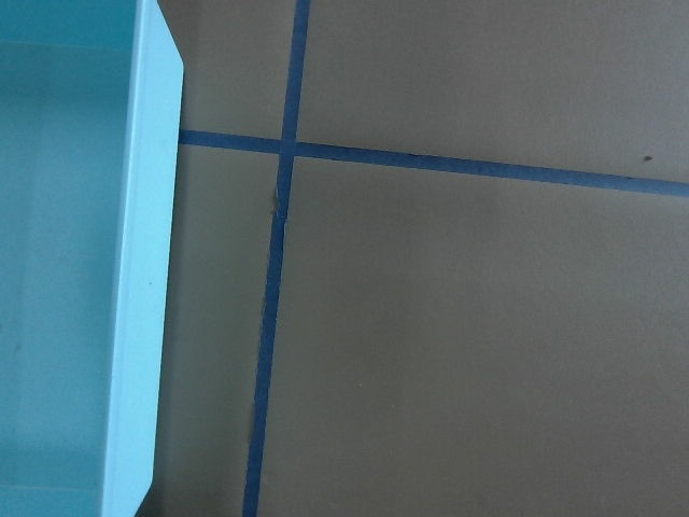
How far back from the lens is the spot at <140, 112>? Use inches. 9.4 inches
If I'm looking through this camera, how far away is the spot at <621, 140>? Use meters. 0.364 meters
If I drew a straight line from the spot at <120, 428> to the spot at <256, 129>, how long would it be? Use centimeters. 21.3 centimeters
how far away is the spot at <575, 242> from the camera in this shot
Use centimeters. 36.1 centimeters
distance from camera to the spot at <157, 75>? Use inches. 10.5 inches
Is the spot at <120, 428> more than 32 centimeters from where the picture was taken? no
